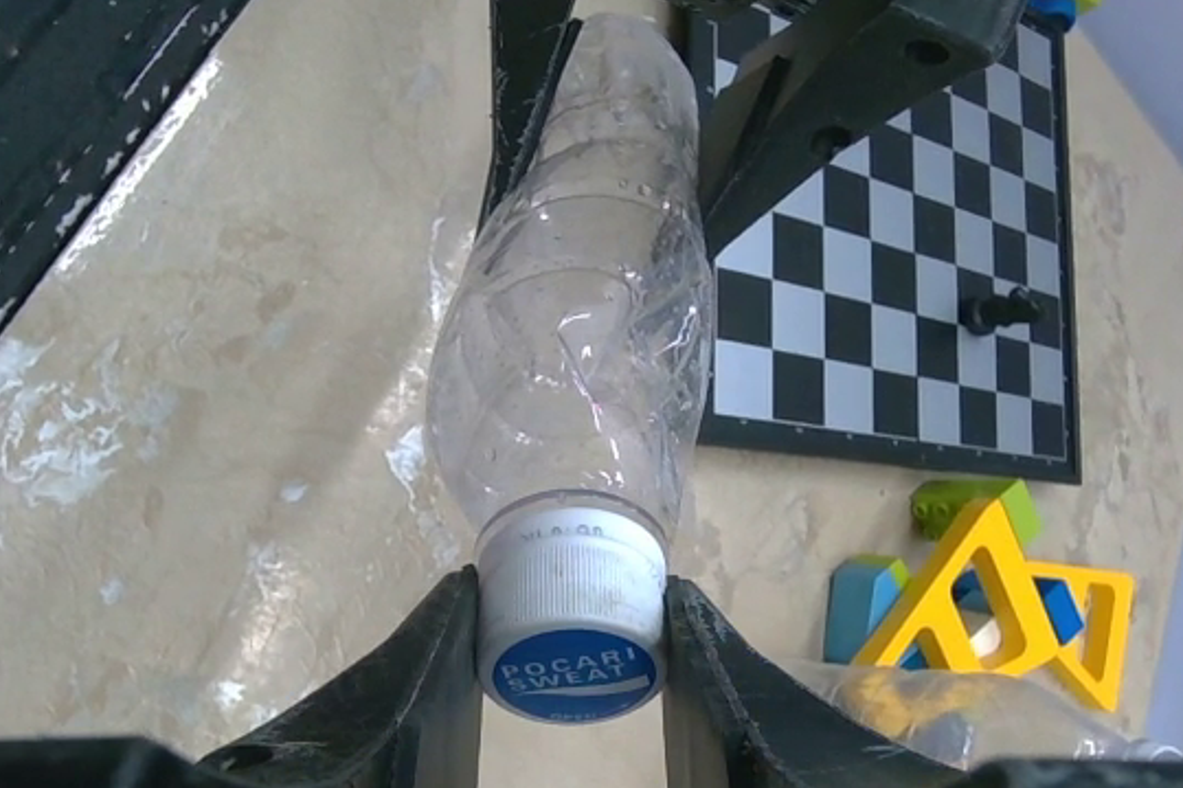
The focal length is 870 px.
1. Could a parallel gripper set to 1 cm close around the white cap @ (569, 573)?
No.
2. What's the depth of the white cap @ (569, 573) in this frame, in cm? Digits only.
12.6
